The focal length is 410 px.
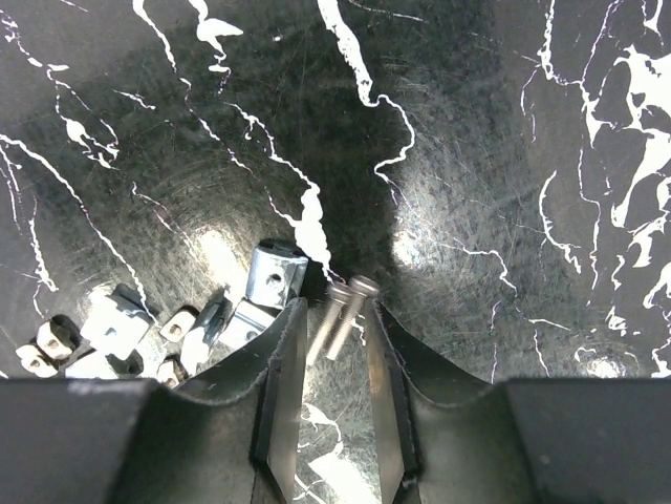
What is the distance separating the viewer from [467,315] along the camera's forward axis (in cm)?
15.8

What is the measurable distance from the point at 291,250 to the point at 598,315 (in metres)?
0.121

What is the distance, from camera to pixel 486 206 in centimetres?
14.5

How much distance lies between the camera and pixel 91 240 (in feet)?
0.481

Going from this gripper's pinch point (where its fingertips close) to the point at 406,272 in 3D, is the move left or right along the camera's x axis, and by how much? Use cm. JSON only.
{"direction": "right", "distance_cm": 2.6}

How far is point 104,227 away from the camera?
145 millimetres

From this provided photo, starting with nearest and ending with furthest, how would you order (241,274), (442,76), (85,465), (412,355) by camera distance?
1. (85,465)
2. (412,355)
3. (442,76)
4. (241,274)

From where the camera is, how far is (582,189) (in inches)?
5.64

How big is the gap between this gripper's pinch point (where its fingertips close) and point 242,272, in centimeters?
3.7

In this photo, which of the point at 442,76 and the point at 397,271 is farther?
the point at 397,271

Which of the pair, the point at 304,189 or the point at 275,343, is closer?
the point at 275,343

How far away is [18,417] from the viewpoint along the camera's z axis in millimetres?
32

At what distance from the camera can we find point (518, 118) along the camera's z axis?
0.444ft

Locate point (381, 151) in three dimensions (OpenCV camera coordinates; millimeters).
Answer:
(14, -35, 138)

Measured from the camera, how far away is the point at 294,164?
139 mm

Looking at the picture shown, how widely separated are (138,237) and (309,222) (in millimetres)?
62

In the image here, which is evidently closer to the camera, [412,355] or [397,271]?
[412,355]

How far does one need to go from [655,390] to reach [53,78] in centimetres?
16.6

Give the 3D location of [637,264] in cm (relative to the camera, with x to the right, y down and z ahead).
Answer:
(11.2, 0.3, 15.2)

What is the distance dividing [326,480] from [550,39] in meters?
0.192

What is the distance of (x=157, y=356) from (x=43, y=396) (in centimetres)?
14.0

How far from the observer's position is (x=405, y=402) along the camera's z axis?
0.220 ft

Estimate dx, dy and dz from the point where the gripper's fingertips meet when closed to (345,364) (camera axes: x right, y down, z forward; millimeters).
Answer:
(4, 24, 15)

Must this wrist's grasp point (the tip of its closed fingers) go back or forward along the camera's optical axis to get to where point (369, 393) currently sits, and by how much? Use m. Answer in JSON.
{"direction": "forward", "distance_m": 0.019}

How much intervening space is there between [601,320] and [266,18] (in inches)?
6.40

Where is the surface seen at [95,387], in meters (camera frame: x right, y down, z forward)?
(-0.020, 0.011, 0.034)

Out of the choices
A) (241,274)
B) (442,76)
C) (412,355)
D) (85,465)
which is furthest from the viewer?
(241,274)
